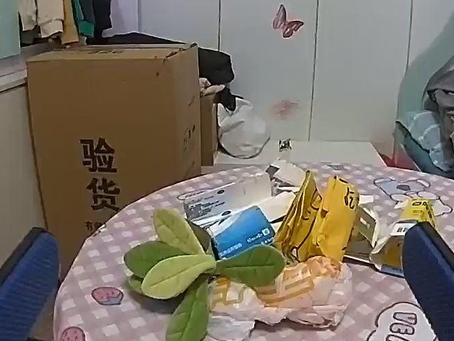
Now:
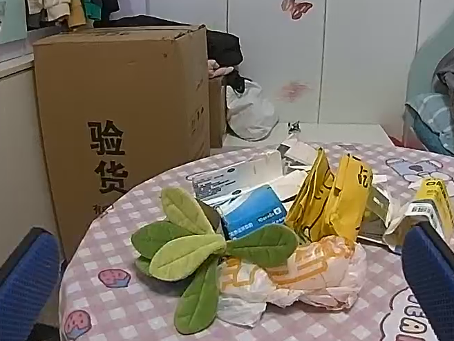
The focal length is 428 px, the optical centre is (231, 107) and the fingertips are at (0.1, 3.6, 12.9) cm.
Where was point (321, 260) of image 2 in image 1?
[307, 280]
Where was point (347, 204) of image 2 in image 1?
[333, 225]
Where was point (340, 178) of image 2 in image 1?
[327, 199]
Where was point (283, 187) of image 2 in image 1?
[271, 208]
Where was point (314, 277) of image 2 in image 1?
[301, 296]
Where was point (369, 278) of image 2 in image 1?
[355, 296]
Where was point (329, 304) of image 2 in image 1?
[315, 322]
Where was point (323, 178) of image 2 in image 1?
[310, 199]
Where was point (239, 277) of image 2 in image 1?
[228, 296]
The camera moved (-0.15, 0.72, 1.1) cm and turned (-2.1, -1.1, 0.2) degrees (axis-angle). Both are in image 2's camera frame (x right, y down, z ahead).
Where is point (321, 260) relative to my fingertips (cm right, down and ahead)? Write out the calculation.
Same point in image 1: (307, 280)
Lens distortion: too large to triangulate
Estimated depth ≈ 29.5 cm
Right of the camera ≈ 6.6 cm
Down from the camera ≈ 11.2 cm
Offset = (right, down, depth) - fingertips = (6.6, 11.2, 29.5) - (0.1, 3.6, 12.9) = (6.5, 7.6, 16.6) cm
Would the fingertips close on that exact spot? no
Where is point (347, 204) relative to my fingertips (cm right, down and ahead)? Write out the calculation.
Same point in image 1: (333, 225)
Lens distortion: small
Without the rotation = (333, 225) rotated by (2.1, 1.1, -0.2) degrees = (341, 208)
Disparity in x = 341 - 347 = -6 px, too small to triangulate
Estimated depth ≈ 34.2 cm
Right of the camera ≈ 9.7 cm
Down from the camera ≈ 8.1 cm
Offset = (right, down, depth) - fingertips = (9.7, 8.1, 34.2) - (0.1, 3.6, 12.9) = (9.6, 4.5, 21.3) cm
Would the fingertips close on that exact spot? no
